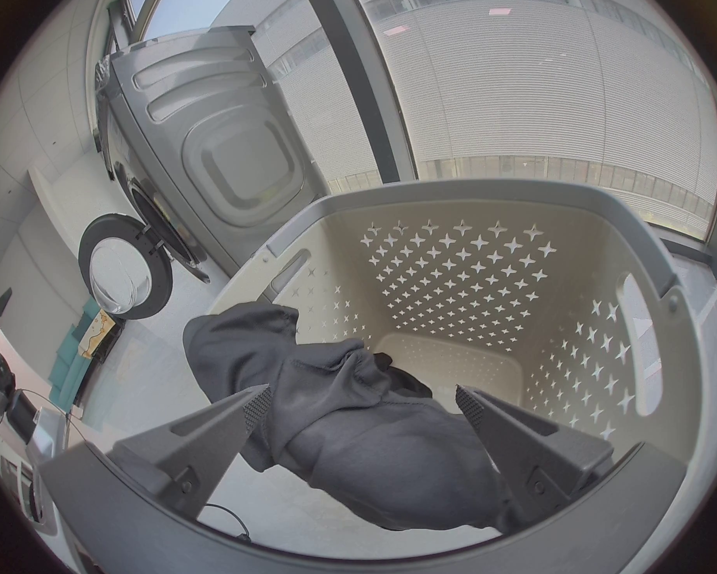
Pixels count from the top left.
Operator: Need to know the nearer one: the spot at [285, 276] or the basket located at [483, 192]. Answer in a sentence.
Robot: Looking at the spot at [285, 276] and the basket located at [483, 192], the camera sits closer to the basket located at [483, 192].
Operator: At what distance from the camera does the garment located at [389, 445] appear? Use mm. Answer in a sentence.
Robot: The z-distance from the camera to the garment located at [389, 445] is 83 millimeters.
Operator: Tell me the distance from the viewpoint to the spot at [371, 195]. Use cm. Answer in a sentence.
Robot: The depth of the spot at [371, 195] is 24.5 centimeters.
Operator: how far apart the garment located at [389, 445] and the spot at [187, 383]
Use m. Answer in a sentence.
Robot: The garment located at [389, 445] and the spot at [187, 383] sit about 0.944 meters from each other.
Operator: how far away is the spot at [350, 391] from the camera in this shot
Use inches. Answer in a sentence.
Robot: The camera sees the spot at [350, 391] at a depth of 5.1 inches.
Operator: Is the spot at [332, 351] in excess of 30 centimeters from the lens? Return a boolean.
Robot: False
